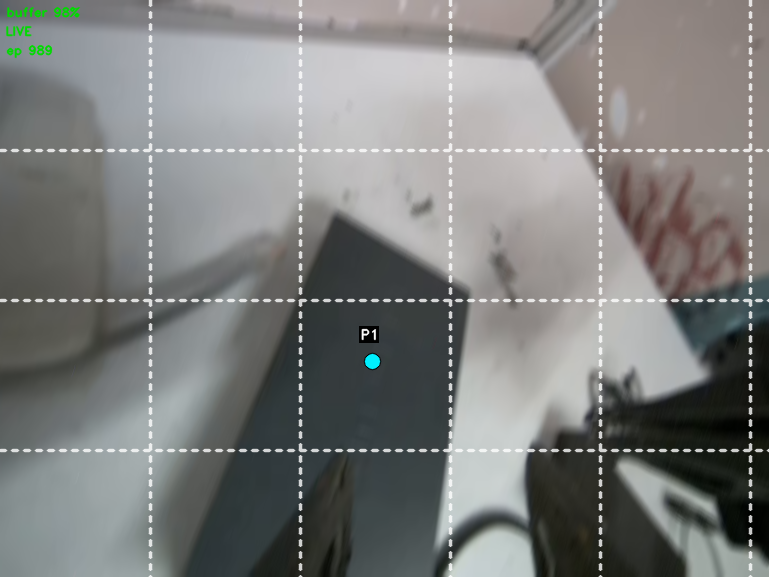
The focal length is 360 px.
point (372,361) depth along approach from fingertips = 0.081 m
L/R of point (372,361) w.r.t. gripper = left
